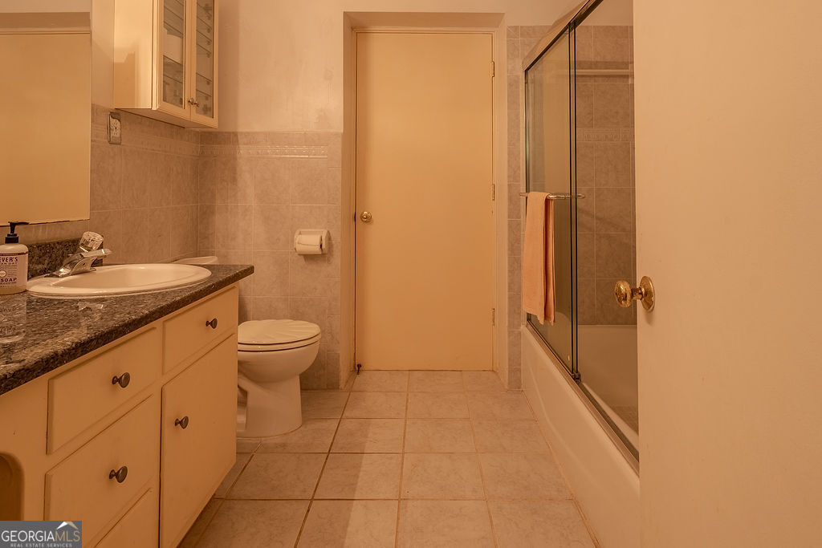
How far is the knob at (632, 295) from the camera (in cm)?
86.4
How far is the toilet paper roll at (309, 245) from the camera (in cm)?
240.0
